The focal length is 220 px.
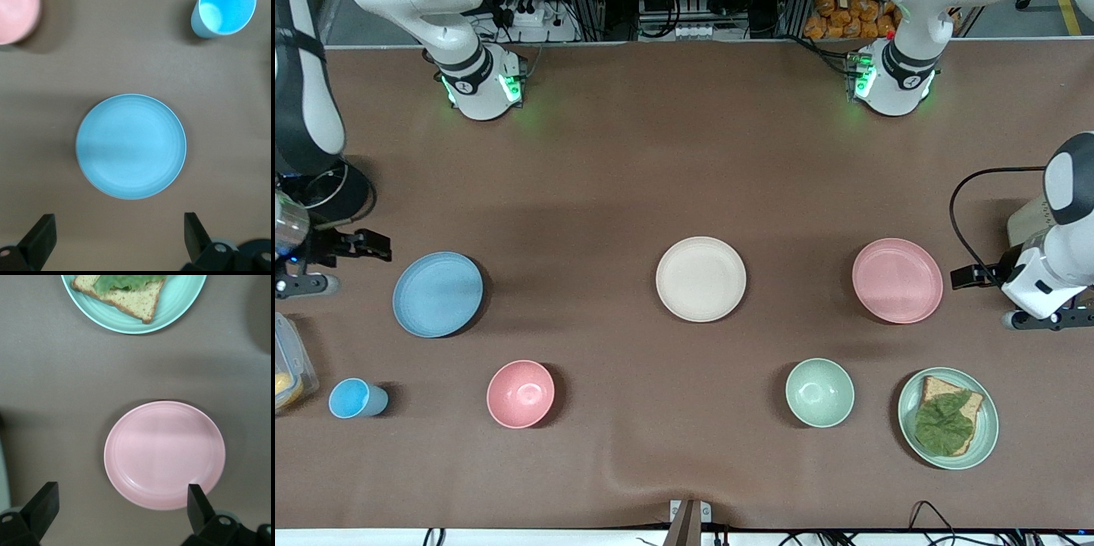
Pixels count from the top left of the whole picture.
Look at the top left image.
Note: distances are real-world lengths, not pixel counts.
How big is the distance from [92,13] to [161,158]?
28.3cm

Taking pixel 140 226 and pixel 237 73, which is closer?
pixel 237 73

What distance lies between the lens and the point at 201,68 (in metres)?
0.39

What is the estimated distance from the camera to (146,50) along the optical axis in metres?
0.38

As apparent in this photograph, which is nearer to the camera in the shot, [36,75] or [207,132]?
[36,75]

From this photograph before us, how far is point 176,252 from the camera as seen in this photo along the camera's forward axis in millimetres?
475

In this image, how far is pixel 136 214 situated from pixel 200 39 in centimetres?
35.6

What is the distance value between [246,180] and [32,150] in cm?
42.7

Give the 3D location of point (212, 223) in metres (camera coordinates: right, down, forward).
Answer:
(0.163, 0.186, 0.459)

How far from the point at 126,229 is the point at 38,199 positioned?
19.2 cm

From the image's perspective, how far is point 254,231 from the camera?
0.47m

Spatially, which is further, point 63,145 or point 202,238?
point 63,145

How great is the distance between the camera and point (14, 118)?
0.40 meters

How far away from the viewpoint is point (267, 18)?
0.37 m

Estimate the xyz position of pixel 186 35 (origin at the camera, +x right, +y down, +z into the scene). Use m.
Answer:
(0.087, -0.172, 0.373)

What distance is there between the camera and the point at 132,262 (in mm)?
479

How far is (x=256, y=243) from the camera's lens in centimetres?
46.0
